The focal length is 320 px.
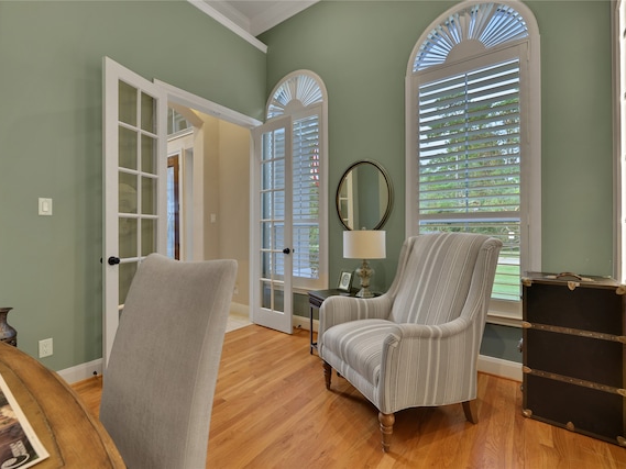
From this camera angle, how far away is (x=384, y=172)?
2.83 metres

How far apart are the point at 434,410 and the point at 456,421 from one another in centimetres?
15

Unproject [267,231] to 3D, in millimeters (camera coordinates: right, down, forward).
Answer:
(-499, -36, 3519)

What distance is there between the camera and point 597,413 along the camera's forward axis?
5.44ft

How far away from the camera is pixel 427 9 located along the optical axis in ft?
8.64

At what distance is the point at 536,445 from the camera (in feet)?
5.27

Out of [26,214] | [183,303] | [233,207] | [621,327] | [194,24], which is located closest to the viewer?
[183,303]

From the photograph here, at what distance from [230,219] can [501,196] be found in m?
3.02

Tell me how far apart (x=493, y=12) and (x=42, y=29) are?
3.07 meters

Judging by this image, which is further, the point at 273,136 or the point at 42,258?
the point at 273,136

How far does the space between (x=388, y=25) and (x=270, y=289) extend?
275 centimetres

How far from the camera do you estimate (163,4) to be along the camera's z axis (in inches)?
106

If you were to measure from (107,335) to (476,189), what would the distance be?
2752 millimetres

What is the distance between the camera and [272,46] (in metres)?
3.69

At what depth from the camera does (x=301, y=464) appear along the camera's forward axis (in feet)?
4.76

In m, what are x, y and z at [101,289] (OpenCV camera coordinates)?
(-1.55, 0.40, 2.30)

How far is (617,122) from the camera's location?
1.93m

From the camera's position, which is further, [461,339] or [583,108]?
[583,108]

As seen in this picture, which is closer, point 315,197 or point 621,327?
point 621,327

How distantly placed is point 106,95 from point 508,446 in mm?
3058

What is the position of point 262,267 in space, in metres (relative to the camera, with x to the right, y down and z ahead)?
(-0.57, 0.37, 3.57)

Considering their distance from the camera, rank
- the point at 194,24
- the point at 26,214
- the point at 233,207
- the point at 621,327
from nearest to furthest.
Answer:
the point at 621,327 → the point at 26,214 → the point at 194,24 → the point at 233,207

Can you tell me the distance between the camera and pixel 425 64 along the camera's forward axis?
8.71 feet
